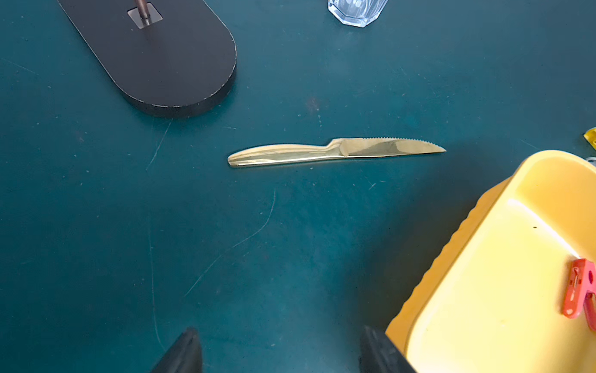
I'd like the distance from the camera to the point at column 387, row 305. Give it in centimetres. 24.1 centimetres
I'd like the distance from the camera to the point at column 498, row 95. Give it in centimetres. 34.5 centimetres
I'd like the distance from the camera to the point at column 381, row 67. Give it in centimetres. 32.9 centimetres
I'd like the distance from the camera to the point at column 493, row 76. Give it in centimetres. 35.4 centimetres
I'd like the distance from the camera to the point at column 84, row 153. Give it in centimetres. 23.9 centimetres
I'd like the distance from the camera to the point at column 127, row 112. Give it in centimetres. 25.8 centimetres
